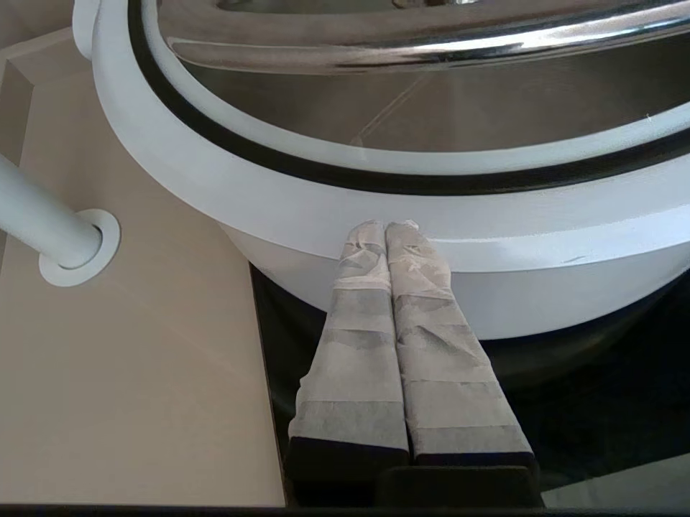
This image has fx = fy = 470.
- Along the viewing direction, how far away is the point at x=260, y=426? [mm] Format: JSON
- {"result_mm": 235}
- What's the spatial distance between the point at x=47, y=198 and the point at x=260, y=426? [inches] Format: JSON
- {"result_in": 7.2}
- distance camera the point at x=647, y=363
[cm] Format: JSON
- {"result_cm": 21.3}
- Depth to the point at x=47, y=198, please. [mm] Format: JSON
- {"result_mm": 275}
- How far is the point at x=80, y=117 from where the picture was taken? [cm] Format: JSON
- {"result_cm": 37.8}
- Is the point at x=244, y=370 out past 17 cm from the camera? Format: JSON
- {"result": true}
